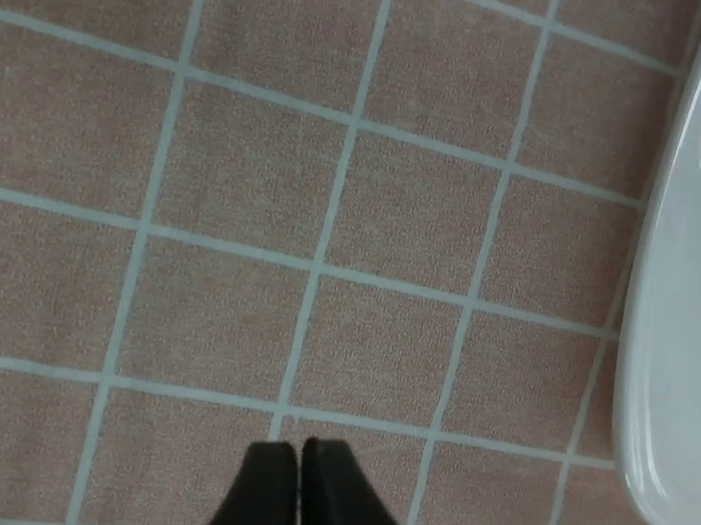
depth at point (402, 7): 23.4 cm
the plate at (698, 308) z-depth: 27.2 cm
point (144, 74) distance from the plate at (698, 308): 17.8 cm
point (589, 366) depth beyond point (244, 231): 5.0 cm
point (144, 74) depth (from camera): 20.9 cm
